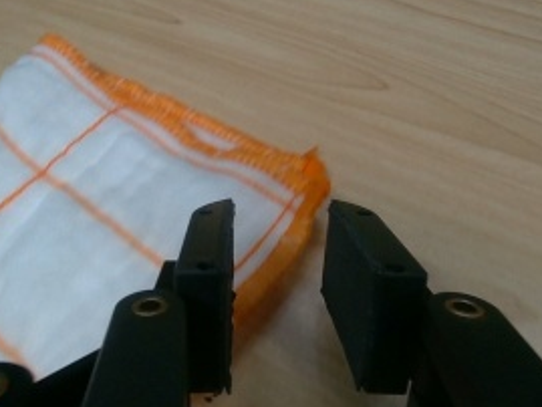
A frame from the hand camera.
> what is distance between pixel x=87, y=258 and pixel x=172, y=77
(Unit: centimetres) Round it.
9
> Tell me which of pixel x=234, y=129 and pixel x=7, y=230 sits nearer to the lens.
pixel x=7, y=230
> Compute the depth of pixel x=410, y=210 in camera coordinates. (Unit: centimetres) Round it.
14
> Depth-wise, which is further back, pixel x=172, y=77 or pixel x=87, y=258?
pixel x=172, y=77
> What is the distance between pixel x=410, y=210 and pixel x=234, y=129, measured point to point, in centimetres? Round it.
7
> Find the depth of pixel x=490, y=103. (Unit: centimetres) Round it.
16
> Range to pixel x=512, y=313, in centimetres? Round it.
12
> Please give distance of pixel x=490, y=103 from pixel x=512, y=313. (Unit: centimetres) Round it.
8
